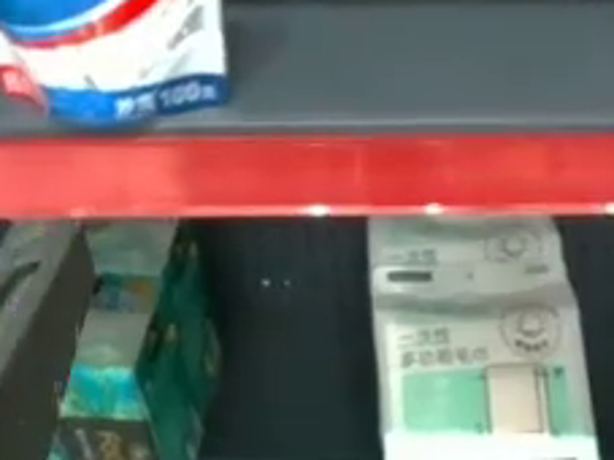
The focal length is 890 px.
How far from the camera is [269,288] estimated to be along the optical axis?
89.1cm

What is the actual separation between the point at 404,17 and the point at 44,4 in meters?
0.200

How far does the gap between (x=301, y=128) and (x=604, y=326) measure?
537mm

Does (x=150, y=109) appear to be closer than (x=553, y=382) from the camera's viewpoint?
Yes

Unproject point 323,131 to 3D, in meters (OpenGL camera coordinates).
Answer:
(0.008, 0.045, -0.423)

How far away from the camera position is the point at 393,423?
0.698 metres

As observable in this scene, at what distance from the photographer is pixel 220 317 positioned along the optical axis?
882mm

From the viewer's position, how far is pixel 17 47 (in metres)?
0.441

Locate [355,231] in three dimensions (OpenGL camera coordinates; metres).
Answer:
(0.046, -0.004, -0.851)

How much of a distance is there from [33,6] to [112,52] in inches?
1.58

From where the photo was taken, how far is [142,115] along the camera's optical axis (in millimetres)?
436

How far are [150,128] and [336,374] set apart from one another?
465 millimetres

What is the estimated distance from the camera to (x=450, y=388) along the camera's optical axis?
708mm

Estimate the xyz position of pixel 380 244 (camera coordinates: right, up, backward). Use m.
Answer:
(0.063, -0.015, -0.775)

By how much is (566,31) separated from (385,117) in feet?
0.451

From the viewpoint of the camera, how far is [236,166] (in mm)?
432

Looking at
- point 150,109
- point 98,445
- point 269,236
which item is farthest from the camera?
point 269,236

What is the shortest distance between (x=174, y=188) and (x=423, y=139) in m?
0.123

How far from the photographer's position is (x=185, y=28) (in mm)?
423

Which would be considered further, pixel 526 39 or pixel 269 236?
pixel 269 236

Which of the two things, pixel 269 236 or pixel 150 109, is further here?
pixel 269 236

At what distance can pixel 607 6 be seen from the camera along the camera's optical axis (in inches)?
20.14

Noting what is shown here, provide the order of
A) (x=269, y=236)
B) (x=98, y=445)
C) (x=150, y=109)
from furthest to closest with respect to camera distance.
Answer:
(x=269, y=236), (x=98, y=445), (x=150, y=109)
